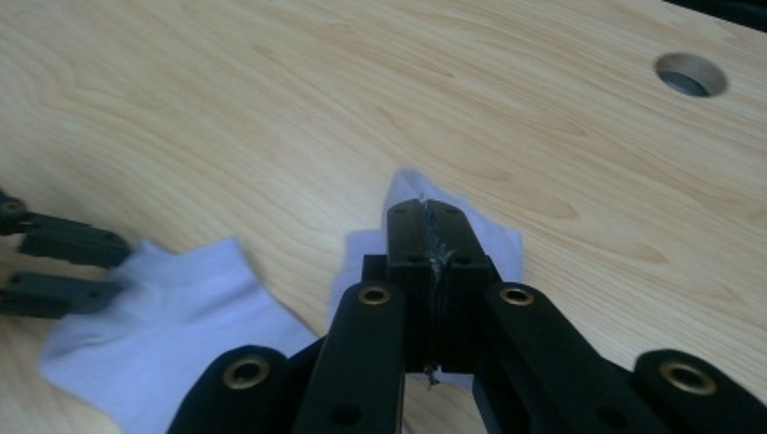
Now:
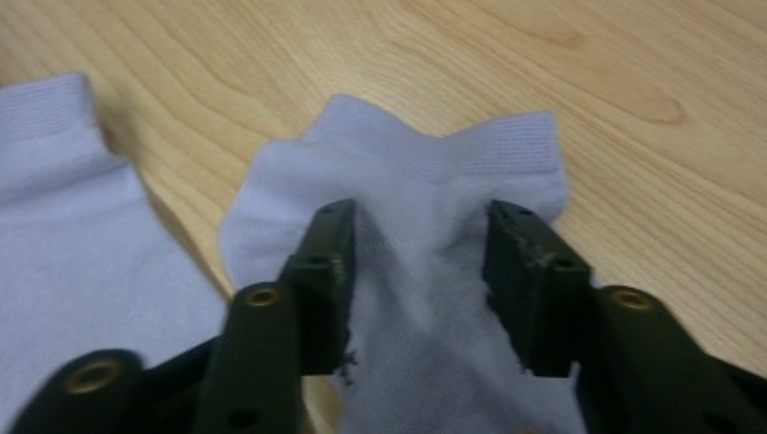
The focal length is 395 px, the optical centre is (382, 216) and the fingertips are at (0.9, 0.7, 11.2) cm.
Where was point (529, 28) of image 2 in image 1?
[479, 172]
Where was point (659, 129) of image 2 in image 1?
[561, 221]
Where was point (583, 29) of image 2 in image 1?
[509, 170]
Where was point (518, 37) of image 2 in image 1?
[474, 179]
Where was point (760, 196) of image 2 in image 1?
[624, 251]
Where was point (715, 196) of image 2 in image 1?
[600, 255]
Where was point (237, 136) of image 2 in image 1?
[323, 258]
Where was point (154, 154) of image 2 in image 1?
[275, 275]
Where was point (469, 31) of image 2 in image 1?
[446, 179]
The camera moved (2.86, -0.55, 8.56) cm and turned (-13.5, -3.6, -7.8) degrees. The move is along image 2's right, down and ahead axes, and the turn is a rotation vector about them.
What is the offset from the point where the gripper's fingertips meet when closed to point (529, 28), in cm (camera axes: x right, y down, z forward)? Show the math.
Same point in image 1: (479, 172)
Lens distortion: small
Without the rotation = (479, 172) rotated by (13.5, 3.6, 7.8) degrees = (524, 89)
Parallax in y = 89 − 28 = 61 px
Pixels from centre = 89 − 216 = -127 px
Depth = (focal length × move down − pixels from centre × move ahead) ÷ parallax = (395 × (-0.55) − (-127) × 8.56) ÷ 61 = (-217.25 − (-1087.12)) ÷ 61 = 869.87 ÷ 61 = 14.3 cm
Right of the camera = (x − centre x) × depth ÷ focal length = (529 − 382) × 14.3 ÷ 395 = 5.3 cm
Down from the camera = (y − centre y) × depth ÷ focal length = (28 − 216) × 14.3 ÷ 395 = -6.8 cm
Offset = (right, down, depth) − fingertips = (5.3, -6.8, 14.3) − (0.9, 0.7, 11.2) = (4.4, -7.5, 3.1) cm
Would the fingertips close on that exact spot? no
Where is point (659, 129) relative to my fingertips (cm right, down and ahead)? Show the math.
Same point in image 1: (561, 221)
Lens distortion: small
Without the rotation = (561, 221) rotated by (13.5, 3.6, 7.8) degrees = (599, 153)
Parallax in x = 599 − 659 = -60 px
Pixels from centre = 599 − 382 = 217 px
Depth = (focal length × move right − pixels from centre × move ahead) ÷ parallax = (395 × 2.86 − 217 × 8.56) ÷ (-60) = (1129.7 − 1857.52) ÷ (-60) = -727.82 ÷ (-60) = 12.1 cm
Right of the camera = (x − centre x) × depth ÷ focal length = (659 − 382) × 12.1 ÷ 395 = 8.5 cm
Down from the camera = (y − centre y) × depth ÷ focal length = (129 − 216) × 12.1 ÷ 395 = -2.7 cm
Offset = (right, down, depth) − fingertips = (8.5, -2.7, 12.1) − (0.9, 0.7, 11.2) = (7.6, -3.4, 0.9) cm
Would the fingertips close on that exact spot? no
